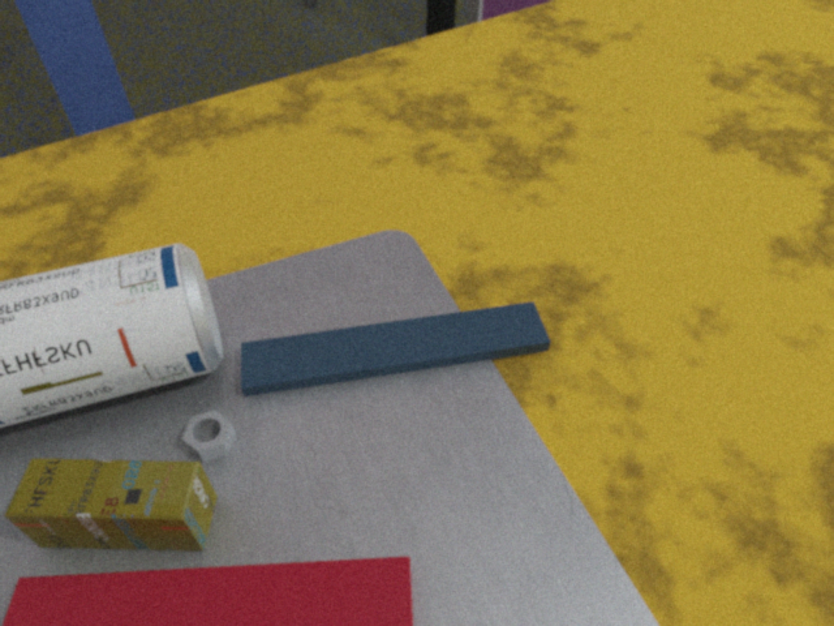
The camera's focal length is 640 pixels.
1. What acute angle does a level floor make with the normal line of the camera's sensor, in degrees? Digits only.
48
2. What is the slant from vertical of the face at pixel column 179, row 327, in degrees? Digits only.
32
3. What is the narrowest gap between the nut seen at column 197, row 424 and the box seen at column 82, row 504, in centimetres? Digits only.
1.4
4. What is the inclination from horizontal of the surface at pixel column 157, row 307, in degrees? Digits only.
38
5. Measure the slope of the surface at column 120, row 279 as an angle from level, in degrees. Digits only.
7
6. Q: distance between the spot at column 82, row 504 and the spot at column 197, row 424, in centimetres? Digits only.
5.0
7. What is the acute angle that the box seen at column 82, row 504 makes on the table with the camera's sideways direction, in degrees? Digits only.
1
